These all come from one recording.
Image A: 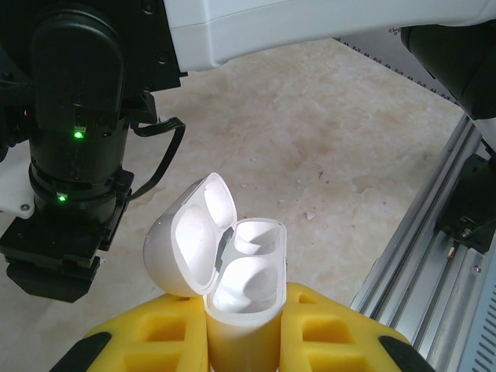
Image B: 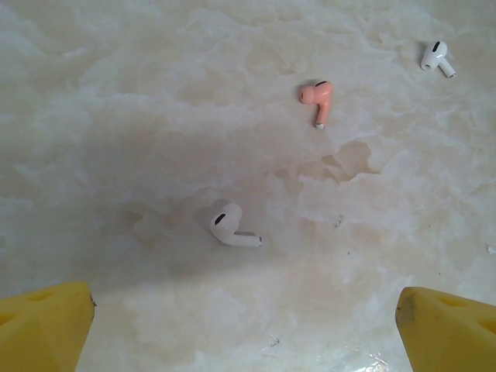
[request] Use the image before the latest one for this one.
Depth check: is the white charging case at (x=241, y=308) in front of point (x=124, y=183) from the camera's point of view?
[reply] yes
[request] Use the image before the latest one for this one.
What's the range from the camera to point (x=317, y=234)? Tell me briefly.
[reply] It's 40.0 centimetres away.
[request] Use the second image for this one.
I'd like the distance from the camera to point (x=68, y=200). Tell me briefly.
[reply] Roughly 16.8 centimetres.
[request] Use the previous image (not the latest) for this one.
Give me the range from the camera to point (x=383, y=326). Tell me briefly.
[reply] Approximately 6.5 centimetres.
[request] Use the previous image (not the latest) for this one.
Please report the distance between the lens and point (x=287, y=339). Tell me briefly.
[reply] It's about 6.1 centimetres away.
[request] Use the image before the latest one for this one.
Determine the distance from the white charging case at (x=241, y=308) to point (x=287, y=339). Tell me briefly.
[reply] About 1.9 centimetres apart.
